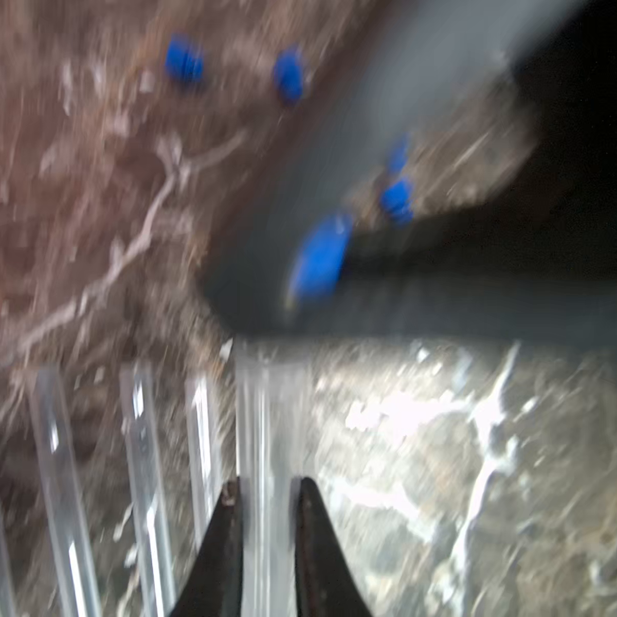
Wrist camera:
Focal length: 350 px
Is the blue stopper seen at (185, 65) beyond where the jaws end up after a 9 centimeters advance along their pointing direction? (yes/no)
Yes

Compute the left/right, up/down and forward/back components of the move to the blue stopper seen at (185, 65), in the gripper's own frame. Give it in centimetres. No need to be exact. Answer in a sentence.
The gripper should go 5 centimeters left, 11 centimeters up and 19 centimeters forward.

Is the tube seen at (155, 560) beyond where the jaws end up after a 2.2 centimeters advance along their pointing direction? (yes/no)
Yes

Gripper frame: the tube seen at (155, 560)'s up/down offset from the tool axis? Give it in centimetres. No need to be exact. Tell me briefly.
Target offset 10 centimeters down.

